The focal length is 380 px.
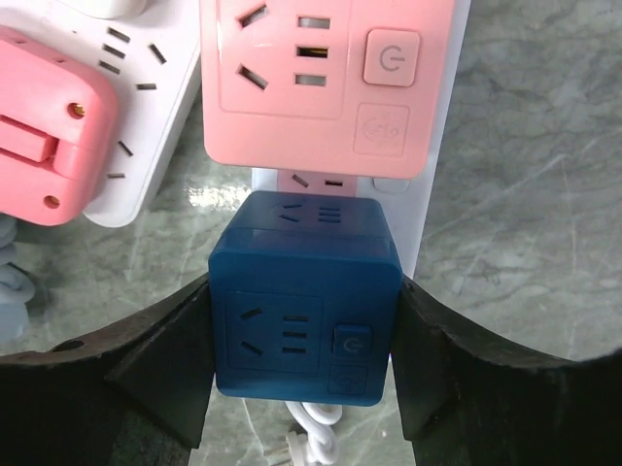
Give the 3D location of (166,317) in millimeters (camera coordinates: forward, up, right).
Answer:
(95, -22, -38)

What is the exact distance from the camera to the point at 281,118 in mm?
96

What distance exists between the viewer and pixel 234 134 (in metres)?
0.098

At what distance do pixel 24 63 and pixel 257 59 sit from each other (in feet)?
0.302

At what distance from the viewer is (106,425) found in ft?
0.221

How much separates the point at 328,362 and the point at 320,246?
0.038 meters

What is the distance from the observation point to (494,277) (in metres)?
0.211

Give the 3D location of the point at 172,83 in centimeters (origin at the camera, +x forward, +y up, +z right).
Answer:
(15.1, 5.9, -5.8)

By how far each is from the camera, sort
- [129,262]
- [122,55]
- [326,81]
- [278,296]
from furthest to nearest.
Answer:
[129,262] → [122,55] → [278,296] → [326,81]

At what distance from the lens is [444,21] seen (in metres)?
0.088

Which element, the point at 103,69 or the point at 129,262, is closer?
the point at 103,69

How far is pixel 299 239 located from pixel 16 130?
111 millimetres

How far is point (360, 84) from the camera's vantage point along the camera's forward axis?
93mm

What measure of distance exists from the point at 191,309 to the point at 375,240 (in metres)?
0.058

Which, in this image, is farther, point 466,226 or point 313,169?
point 466,226

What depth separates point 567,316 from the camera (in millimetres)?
219

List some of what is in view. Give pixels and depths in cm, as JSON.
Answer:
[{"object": "pink cube plug", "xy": [326, 83], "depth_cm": 9.3}, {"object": "blue cube plug", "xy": [304, 296], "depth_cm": 11.4}, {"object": "white power strip", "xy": [417, 199], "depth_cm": 15.4}]

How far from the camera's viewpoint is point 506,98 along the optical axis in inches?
6.87
